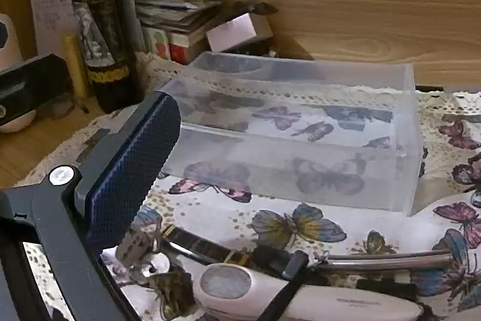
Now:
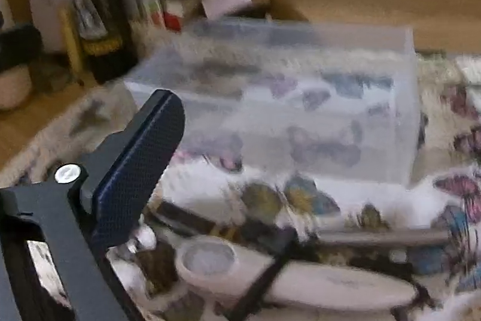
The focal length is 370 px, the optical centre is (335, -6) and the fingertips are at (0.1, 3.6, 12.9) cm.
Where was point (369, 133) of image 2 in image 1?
[371, 164]
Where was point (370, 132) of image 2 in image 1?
[372, 163]
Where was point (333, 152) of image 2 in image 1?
[337, 182]
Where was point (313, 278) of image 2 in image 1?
[324, 299]
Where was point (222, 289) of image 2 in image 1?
[238, 311]
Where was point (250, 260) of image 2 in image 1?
[264, 283]
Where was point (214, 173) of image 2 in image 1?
[224, 203]
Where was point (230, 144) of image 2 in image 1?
[237, 174]
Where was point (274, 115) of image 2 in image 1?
[279, 147]
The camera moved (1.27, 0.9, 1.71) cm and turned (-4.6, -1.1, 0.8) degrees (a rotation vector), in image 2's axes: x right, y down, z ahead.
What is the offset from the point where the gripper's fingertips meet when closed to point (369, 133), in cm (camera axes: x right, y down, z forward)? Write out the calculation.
Match in image 1: (371, 164)
Lens distortion: too large to triangulate
Estimated depth ≈ 26.0 cm
Right of the camera ≈ 2.5 cm
Down from the camera ≈ 10.3 cm
From the fingertips = (right, down, depth) − fingertips = (2.5, 10.3, 26.0) − (0.1, 3.6, 12.9) = (2.4, 6.7, 13.1) cm
If I closed now, would that point be between the fingertips? no
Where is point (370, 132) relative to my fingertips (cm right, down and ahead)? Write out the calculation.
Match in image 1: (372, 163)
Lens distortion: too large to triangulate
Estimated depth ≈ 25.9 cm
Right of the camera ≈ 2.5 cm
Down from the camera ≈ 10.2 cm
From the fingertips = (right, down, depth) − fingertips = (2.5, 10.2, 25.9) − (0.1, 3.6, 12.9) = (2.4, 6.6, 13.0) cm
If I closed now, would that point be between the fingertips? no
